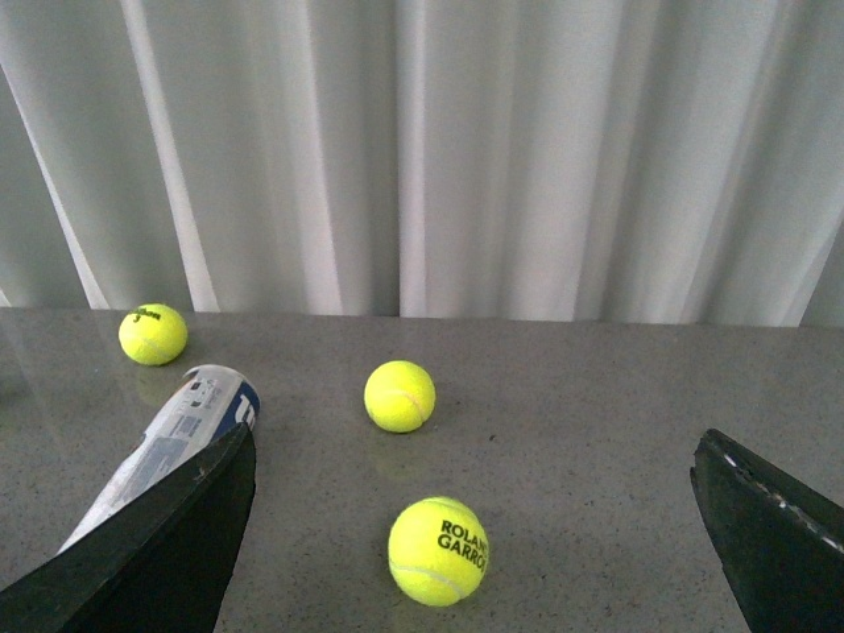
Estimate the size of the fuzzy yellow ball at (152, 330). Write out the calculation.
Real size ≈ 6.8 cm
Edges: (152, 303), (152, 364)
Size in the image = 364 - 303 = 61 px
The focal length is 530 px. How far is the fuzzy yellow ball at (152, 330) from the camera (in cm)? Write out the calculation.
Distance = focal length * real size / size in the image = 530 * 6.8 / 61 = 59.1 cm
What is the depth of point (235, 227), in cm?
65.9
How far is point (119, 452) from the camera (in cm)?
48.0
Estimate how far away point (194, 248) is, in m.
0.650
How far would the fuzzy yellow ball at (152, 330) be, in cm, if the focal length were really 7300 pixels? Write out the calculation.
Distance = focal length * real size / size in the image = 7300 * 6.8 / 61 = 813.8 cm
